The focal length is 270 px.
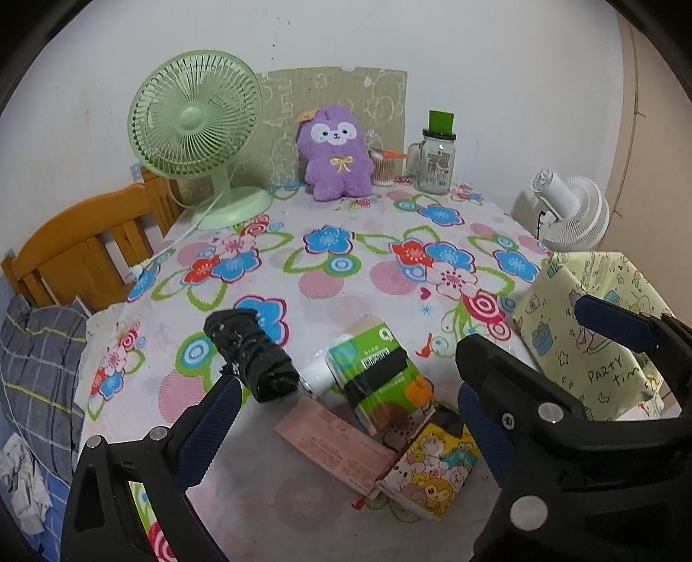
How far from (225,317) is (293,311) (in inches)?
3.09

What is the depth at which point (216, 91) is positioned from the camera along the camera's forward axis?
0.251 meters

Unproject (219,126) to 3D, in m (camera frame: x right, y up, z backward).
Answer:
(-0.190, 0.258, -0.292)

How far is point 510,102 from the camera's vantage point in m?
0.498

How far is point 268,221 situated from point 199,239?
0.428 ft

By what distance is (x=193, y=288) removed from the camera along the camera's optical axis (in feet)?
1.016

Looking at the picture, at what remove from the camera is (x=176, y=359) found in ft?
0.767

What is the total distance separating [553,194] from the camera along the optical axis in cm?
55.1

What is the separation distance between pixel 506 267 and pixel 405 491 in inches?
13.09

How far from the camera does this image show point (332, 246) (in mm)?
375

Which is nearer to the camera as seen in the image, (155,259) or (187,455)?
(187,455)

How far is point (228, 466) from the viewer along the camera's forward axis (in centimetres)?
16.4

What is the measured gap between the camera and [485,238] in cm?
39.9

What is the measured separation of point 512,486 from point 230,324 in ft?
0.777

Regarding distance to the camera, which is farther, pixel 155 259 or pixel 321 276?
pixel 155 259

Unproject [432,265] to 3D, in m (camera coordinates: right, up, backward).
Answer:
(0.111, 0.049, -0.340)

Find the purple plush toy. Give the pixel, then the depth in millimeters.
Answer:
[337,154], 454 millimeters

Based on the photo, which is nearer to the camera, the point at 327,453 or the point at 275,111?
the point at 327,453
